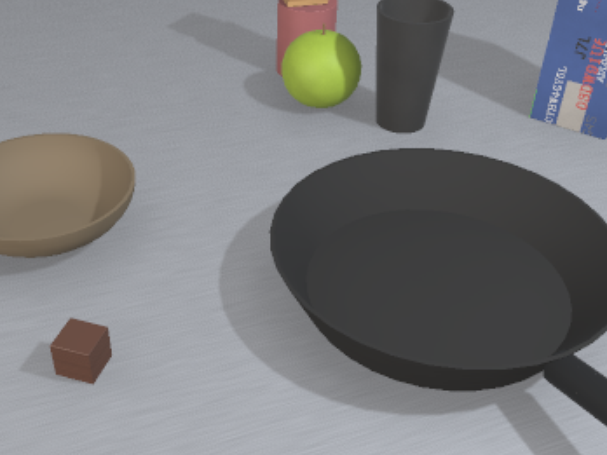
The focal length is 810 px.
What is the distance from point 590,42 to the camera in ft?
2.392

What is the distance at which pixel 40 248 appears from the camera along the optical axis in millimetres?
555

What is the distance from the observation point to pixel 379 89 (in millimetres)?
749

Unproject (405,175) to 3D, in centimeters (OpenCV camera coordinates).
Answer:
(8.1, -4.1, 65.5)

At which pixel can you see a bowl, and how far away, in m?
[39, 194], 0.653 m

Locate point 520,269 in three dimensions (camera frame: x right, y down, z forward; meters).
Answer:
(0.159, 0.031, 0.604)

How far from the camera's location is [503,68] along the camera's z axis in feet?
2.883

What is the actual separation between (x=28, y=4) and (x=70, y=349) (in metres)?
0.628

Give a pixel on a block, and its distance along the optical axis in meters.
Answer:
(81, 351), 0.486 meters

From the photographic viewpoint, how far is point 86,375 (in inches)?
19.54

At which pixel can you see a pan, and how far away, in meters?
[491, 300], 0.575 meters

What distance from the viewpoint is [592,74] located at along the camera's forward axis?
742 millimetres

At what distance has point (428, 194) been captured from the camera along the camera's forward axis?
65.8cm

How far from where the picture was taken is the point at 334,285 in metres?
0.580
